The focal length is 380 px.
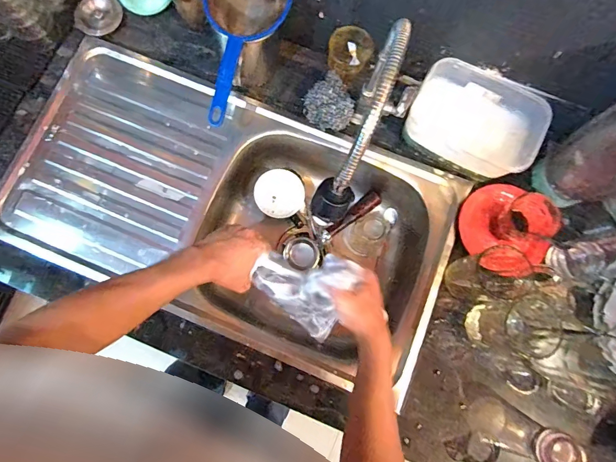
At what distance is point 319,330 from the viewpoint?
529 millimetres

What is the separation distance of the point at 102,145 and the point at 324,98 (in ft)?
1.320

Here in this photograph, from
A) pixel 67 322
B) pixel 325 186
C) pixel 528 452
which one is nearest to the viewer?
pixel 67 322

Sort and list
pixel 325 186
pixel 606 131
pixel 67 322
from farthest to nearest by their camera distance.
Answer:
pixel 606 131 > pixel 325 186 > pixel 67 322

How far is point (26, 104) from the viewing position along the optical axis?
632mm

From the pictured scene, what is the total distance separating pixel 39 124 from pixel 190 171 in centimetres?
28.1

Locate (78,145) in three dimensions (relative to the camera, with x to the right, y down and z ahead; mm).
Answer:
(-413, -153, 635)

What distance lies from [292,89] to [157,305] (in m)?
0.475

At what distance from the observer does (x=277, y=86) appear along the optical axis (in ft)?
2.318

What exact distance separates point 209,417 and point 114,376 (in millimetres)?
177

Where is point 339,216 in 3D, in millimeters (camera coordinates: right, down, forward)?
(38, -19, 484)

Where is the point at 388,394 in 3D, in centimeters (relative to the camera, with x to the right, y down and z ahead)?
(9.3, 19.4, 45.8)

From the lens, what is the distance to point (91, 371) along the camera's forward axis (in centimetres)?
53.1

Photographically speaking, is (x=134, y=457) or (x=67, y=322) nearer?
(x=67, y=322)

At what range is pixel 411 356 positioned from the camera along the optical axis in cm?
61.6

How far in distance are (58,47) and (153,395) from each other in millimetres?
654

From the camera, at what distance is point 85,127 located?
0.639 metres

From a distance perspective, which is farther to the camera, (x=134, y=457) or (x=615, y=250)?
(x=615, y=250)

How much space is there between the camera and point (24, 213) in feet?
1.913

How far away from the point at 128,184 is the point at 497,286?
0.626 metres

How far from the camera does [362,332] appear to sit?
481 mm

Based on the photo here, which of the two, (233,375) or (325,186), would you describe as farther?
(233,375)

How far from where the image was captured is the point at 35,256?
1.863ft
